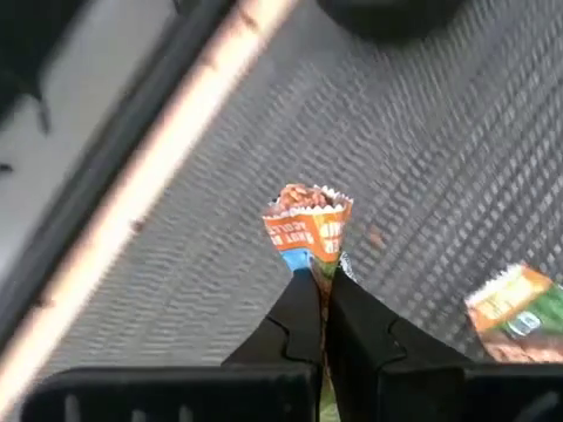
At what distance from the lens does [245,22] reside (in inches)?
10.40

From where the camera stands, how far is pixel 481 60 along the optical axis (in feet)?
0.652

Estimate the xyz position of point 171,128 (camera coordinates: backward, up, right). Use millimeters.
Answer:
(-264, 57, -76)

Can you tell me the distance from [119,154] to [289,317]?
0.235 metres

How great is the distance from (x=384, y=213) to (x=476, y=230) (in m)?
0.044

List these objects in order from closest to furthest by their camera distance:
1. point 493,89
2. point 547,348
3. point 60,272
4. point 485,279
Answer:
point 547,348 → point 485,279 → point 493,89 → point 60,272

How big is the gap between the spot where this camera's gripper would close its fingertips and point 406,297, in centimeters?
9.1

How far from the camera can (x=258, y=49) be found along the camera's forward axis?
254 millimetres

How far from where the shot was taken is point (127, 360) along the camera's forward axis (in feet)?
0.749

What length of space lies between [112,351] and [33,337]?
71mm

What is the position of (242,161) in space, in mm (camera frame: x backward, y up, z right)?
(-236, 31, -24)

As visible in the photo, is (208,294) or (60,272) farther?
(60,272)

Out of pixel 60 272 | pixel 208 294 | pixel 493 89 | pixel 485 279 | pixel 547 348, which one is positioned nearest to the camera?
pixel 547 348

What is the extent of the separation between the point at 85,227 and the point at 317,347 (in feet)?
0.821

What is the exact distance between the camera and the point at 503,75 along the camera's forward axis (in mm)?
193

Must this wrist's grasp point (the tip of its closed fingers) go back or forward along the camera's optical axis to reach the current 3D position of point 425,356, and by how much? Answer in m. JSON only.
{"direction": "back", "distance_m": 0.050}

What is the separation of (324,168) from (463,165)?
2.82 inches

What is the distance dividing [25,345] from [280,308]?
0.264m

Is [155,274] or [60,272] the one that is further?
[60,272]

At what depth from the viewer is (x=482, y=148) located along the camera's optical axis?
0.615 feet

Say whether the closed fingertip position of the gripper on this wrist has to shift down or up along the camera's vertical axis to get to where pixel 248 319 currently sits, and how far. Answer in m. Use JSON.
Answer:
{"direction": "down", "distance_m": 0.039}

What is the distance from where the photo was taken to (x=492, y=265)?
0.173m

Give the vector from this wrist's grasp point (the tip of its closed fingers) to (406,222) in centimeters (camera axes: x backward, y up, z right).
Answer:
(-8.2, 1.5, 5.3)

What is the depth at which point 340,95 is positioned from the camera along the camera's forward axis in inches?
8.78

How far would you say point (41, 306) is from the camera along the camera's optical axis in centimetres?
26.3

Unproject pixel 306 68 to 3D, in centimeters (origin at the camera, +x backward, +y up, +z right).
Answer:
(-23.6, 8.8, 1.6)

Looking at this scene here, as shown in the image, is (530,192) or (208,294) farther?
(208,294)
